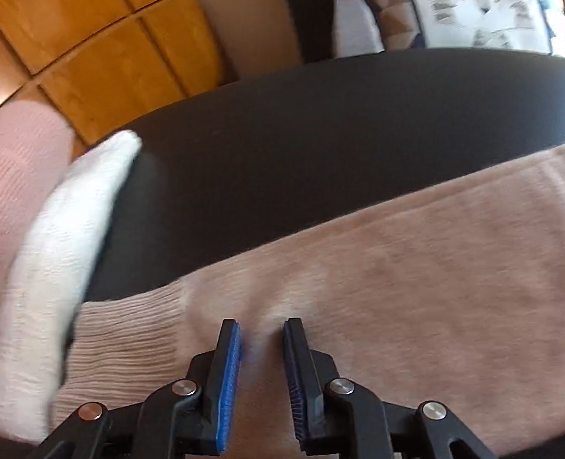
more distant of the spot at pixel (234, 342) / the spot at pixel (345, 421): The spot at pixel (234, 342)
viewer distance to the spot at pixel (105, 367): 5 inches
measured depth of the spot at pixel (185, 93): 33 inches
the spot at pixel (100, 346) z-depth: 5 inches
